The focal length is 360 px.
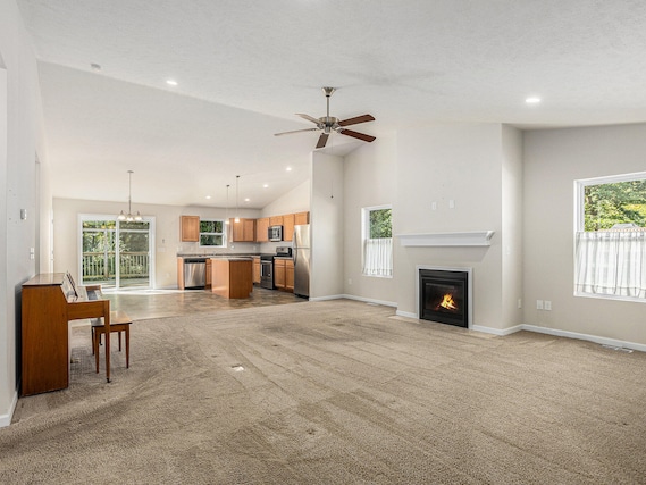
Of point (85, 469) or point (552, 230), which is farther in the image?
point (552, 230)

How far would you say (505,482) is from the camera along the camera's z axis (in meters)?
1.92

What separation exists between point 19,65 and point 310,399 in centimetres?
362

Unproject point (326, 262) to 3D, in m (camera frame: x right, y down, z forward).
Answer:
(0.06, 0.46, 8.01)

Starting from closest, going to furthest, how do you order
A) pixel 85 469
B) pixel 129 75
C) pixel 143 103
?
1. pixel 85 469
2. pixel 129 75
3. pixel 143 103

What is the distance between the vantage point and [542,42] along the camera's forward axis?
276 cm

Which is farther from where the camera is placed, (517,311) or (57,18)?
(517,311)

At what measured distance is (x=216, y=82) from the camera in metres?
4.13

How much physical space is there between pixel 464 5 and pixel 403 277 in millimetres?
4411

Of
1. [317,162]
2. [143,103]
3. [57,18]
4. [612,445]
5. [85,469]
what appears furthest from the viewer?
[317,162]

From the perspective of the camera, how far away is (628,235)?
4520 millimetres

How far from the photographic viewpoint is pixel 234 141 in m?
6.67

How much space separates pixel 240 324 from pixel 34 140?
3.48m

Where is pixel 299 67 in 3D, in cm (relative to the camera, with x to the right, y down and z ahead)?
(-25, -178, 364)

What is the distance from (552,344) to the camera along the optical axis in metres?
4.57

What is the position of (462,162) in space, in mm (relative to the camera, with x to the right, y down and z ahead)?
(2069, -1184, 5433)

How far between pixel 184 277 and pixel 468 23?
9.13 metres

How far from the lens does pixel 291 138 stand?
6.92 m

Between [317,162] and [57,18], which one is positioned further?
[317,162]

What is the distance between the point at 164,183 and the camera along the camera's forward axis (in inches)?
333

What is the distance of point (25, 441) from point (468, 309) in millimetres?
5143

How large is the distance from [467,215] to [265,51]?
3652 mm

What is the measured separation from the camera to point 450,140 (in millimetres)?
5564
